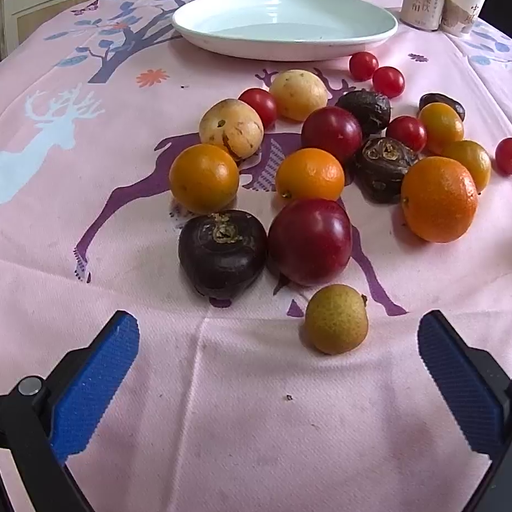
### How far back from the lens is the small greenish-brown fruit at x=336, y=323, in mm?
128 mm, roughly.

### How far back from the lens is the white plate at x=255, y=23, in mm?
374 mm, roughly.

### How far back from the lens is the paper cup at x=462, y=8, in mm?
392 mm, roughly.

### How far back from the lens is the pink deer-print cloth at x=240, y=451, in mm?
111 mm, roughly.

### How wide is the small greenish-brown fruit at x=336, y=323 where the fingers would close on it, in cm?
About 2.5 cm across.

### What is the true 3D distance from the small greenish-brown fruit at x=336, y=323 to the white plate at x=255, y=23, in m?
~0.380 m

